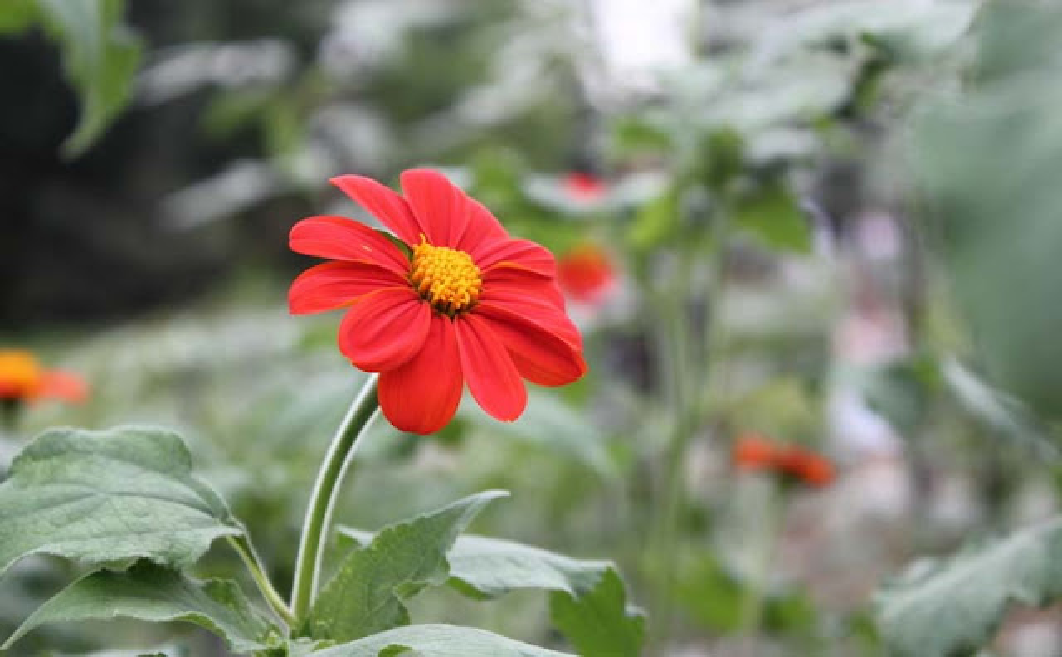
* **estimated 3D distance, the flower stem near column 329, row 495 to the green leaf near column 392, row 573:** 1 inch.
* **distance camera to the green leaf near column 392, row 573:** 15 inches.
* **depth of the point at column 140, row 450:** 16 inches.
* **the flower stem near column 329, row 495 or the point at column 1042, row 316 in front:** The point at column 1042, row 316.
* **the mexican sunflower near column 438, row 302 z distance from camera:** 15 inches.
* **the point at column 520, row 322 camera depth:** 15 inches.
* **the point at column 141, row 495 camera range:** 15 inches.
